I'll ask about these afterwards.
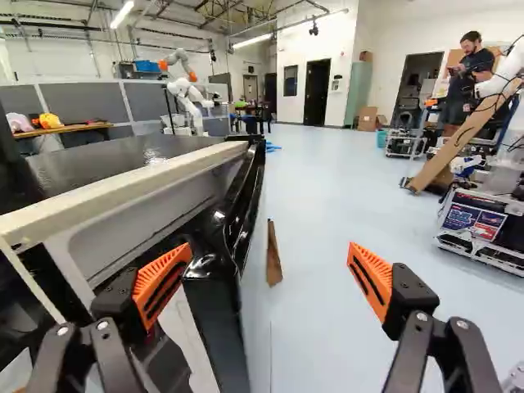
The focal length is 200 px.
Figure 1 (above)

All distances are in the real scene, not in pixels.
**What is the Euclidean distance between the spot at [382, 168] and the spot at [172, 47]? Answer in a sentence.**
The actual distance between the spot at [382, 168] and the spot at [172, 47] is close to 7.14m.

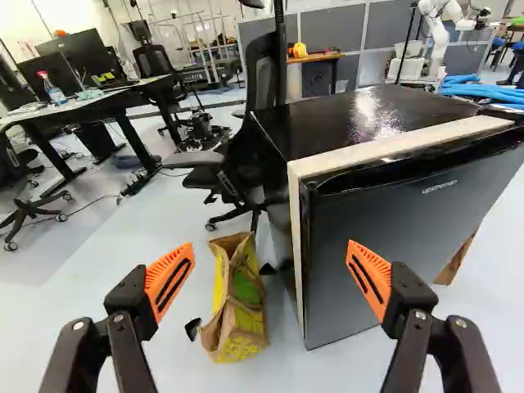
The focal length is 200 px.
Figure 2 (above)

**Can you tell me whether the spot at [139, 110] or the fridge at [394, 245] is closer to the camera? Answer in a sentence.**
Between the spot at [139, 110] and the fridge at [394, 245], the lens is nearest to the fridge at [394, 245].

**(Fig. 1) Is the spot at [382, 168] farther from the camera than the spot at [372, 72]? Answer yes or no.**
No.

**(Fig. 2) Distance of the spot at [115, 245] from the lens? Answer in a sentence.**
From the look of it, the spot at [115, 245] is 1.34m from the camera.

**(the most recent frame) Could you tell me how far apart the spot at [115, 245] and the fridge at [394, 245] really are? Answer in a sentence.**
The distance of the spot at [115, 245] from the fridge at [394, 245] is about 1.64m.

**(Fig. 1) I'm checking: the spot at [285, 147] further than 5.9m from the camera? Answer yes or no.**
No.

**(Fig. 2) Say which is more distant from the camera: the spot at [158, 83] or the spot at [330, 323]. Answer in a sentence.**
Looking at the spot at [158, 83] and the spot at [330, 323], the one further back is the spot at [158, 83].

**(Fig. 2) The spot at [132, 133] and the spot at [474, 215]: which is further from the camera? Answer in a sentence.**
Of the spot at [132, 133] and the spot at [474, 215], the one farther from the camera is the spot at [132, 133].

